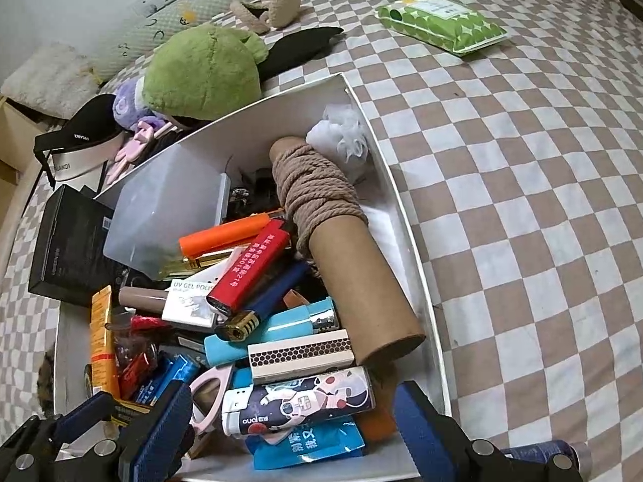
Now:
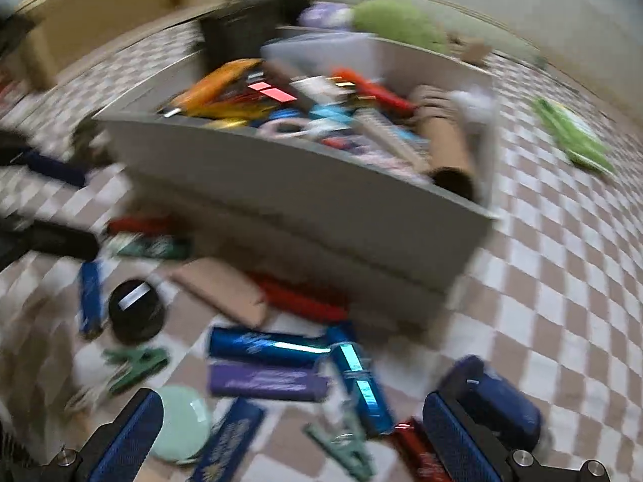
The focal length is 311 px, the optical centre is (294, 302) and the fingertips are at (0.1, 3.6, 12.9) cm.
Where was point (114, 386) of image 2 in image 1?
out of view
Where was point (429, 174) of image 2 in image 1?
[362, 366]
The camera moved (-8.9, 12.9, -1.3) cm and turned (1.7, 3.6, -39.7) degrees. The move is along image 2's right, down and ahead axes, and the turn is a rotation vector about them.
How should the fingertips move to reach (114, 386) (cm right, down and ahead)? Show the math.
Same point in image 1: out of view, so can't triangulate
Depth by eye ≈ 18.4 cm
Right of the camera ≈ -12.4 cm
Down from the camera ≈ 5.8 cm
From the fingertips = (right, down, depth) − fingertips = (-12.4, 5.8, 18.4) − (0.1, 3.6, 12.9) = (-12.5, 2.2, 5.5) cm
Between the fingers? no
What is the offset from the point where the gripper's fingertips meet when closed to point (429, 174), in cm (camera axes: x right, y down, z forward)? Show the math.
Same point in image 1: (362, 366)
Lens distortion: too large to triangulate
Depth by eye ≈ 17.1 cm
Right of the camera ≈ 8.6 cm
Down from the camera ≈ -8.1 cm
From the fingertips = (right, down, depth) − fingertips = (8.6, -8.1, 17.1) − (0.1, 3.6, 12.9) = (8.5, -11.7, 4.2) cm
Between the fingers? no
